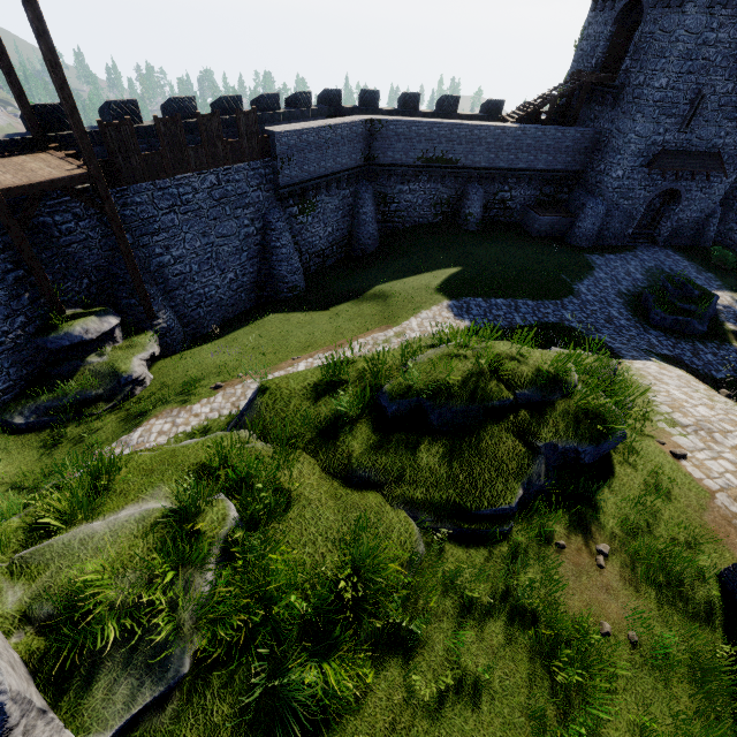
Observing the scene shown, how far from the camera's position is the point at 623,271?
24.6 m

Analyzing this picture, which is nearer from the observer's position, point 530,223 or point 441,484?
point 441,484

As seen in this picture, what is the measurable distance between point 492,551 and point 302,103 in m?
27.7

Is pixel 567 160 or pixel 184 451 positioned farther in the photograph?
pixel 567 160

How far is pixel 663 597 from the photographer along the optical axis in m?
5.86

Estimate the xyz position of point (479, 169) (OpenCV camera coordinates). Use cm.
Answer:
(804, -1438, 2667)

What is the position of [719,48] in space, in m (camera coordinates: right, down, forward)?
(20.12, -18.33, 21.14)

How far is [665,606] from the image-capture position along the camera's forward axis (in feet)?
18.9

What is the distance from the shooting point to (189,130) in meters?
18.9

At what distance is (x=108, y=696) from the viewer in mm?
3887

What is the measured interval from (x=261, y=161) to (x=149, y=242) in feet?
23.6

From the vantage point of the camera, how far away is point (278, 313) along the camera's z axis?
21.8 meters

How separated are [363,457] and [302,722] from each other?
11.6 ft

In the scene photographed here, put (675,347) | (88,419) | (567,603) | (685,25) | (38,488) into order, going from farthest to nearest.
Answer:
1. (685,25)
2. (675,347)
3. (88,419)
4. (38,488)
5. (567,603)

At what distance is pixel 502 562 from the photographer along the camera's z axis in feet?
20.0

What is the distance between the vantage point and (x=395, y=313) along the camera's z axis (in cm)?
1981

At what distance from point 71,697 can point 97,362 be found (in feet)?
44.4

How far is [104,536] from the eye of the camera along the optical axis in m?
4.36

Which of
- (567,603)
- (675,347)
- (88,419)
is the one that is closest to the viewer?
(567,603)

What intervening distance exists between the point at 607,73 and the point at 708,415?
93.9 feet

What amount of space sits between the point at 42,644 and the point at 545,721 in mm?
5955

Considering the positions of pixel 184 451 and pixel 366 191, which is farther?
pixel 366 191

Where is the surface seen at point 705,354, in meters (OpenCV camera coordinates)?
(16.21, -0.69, 17.73)
